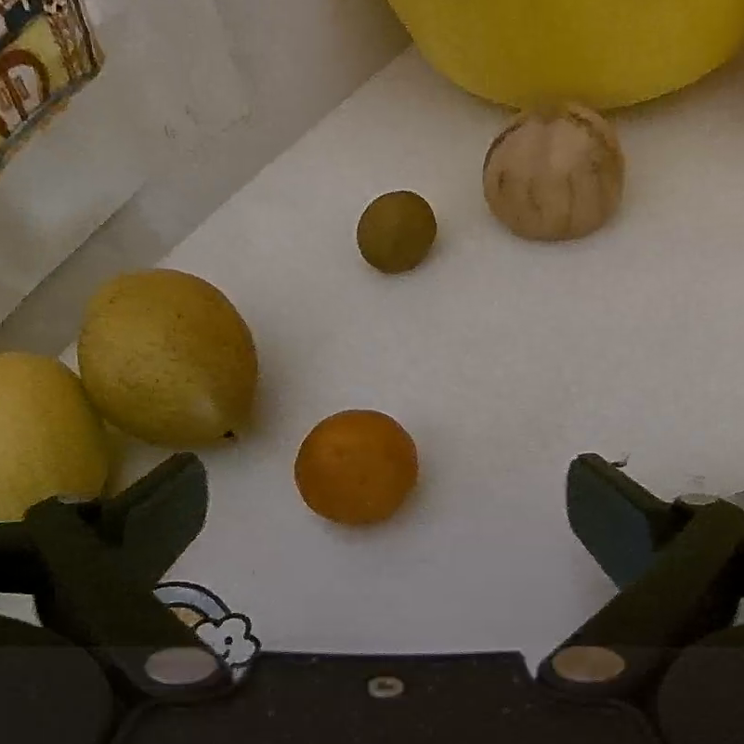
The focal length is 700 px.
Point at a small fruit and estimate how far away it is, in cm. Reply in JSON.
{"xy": [359, 461], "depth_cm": 17.7}
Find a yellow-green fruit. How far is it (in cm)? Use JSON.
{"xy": [24, 436], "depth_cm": 18.2}
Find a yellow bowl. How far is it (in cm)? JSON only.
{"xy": [622, 20], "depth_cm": 21.6}
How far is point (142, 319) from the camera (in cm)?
19.8
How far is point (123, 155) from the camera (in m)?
0.265
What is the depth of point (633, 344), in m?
0.205
